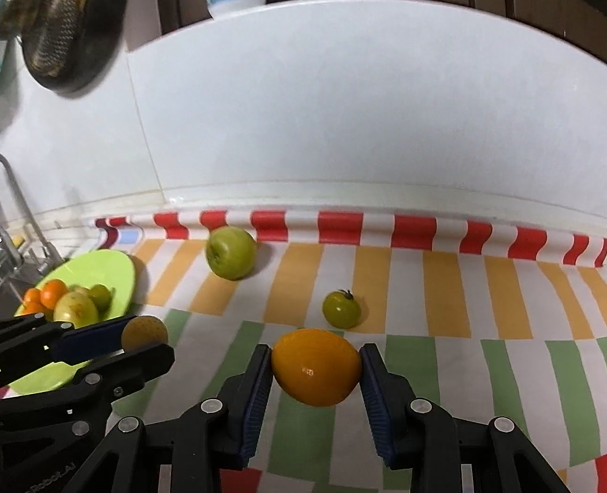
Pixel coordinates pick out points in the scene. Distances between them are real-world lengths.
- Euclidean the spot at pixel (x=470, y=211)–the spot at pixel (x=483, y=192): 26 mm
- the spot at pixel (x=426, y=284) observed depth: 240 mm
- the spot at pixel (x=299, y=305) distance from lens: 238 mm
